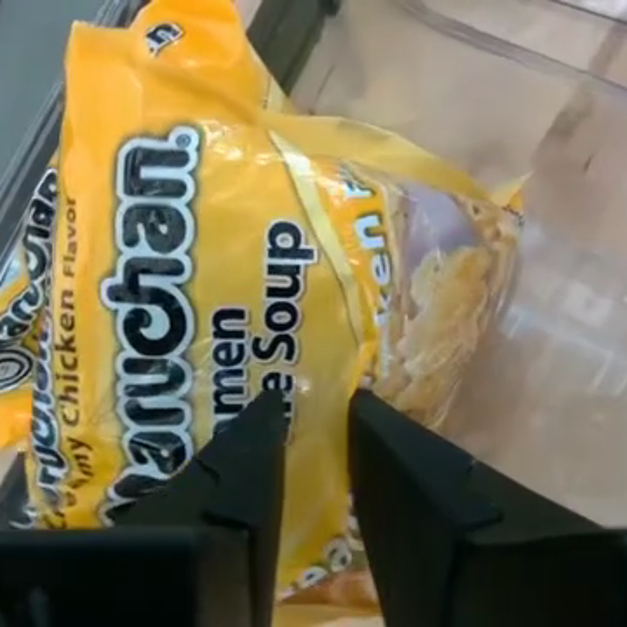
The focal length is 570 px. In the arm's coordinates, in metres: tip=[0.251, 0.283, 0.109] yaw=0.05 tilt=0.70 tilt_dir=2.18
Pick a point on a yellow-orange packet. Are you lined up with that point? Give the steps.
Yellow-orange packet: at (222, 296)
Spot straight below the gripper: (311, 418)
Offset right in the image ≈ -0.013 m
Offset up in the image ≈ 0.023 m
Image right, in the arm's axes = (cos(yaw), sin(yaw)) = (cos(0.05), sin(0.05)) = (0.999, 0.050)
Image up, in the arm's axes = (-sin(yaw), cos(yaw)) = (-0.050, 0.999)
Move = offset right × image right + offset up × image up = -0.013 × (0.999, 0.050) + 0.023 × (-0.050, 0.999) = (-0.014, 0.022) m
Target = tip + move = (0.251, 0.283) + (-0.014, 0.022) = (0.237, 0.305) m
Length of the move = √((-0.014)² + 0.022²) = 0.026 m
Lined up (within 0.02 m)? 0.026 ≥ 0.02, so no
